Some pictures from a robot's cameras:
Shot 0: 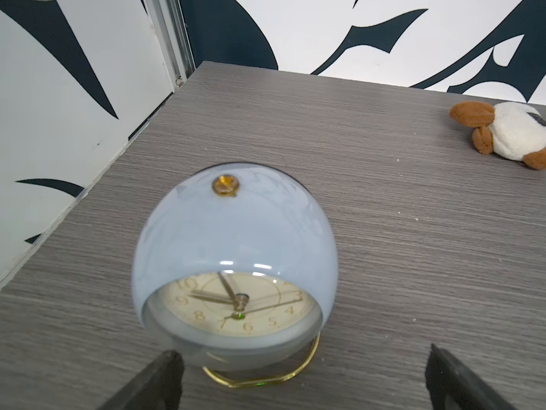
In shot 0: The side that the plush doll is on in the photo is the right.
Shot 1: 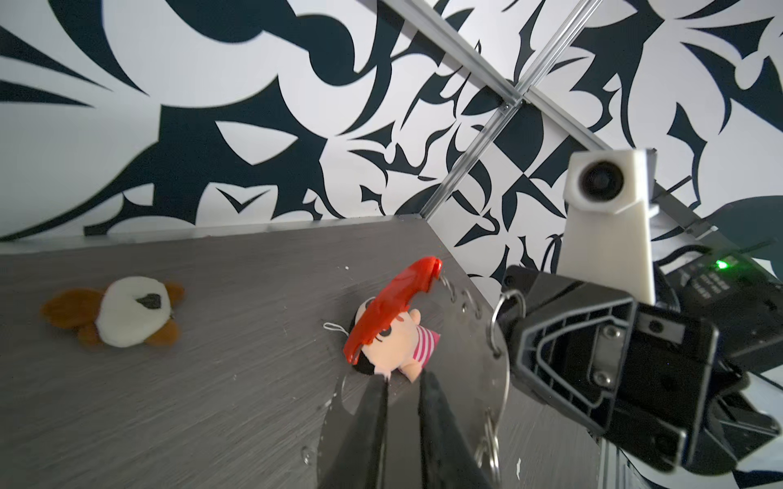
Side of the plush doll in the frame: left.
